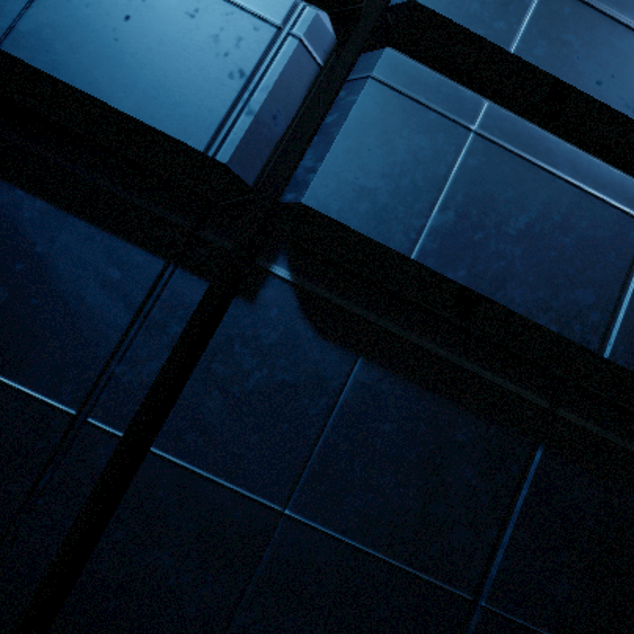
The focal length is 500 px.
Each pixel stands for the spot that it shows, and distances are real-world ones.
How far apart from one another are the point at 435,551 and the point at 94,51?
206cm

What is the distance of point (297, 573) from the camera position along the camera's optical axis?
167 centimetres

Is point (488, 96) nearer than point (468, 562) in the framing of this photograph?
No

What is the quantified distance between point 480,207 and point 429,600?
1.39 m

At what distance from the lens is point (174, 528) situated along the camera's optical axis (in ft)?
5.57

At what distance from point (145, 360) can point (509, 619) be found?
1568mm

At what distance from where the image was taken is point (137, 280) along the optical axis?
1.88 metres

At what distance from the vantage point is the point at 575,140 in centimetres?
197

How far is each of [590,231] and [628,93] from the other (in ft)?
1.99

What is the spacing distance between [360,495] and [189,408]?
67 cm

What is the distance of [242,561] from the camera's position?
1676mm

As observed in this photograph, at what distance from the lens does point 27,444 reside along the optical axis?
1746 mm

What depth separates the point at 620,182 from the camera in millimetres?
1787

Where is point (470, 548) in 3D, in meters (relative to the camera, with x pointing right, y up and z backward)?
(0.55, -0.83, -1.70)

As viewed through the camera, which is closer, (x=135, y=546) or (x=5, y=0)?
(x=135, y=546)

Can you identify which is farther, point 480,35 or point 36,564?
point 480,35

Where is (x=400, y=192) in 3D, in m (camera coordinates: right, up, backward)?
(0.30, 0.43, -1.75)

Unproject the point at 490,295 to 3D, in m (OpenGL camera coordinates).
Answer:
(0.60, 0.07, -1.68)

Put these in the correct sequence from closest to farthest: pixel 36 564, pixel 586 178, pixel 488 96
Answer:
pixel 36 564, pixel 586 178, pixel 488 96

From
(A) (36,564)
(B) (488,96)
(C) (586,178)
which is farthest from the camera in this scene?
(B) (488,96)

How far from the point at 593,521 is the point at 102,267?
6.59 ft

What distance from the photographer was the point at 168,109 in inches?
70.3

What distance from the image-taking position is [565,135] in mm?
1980
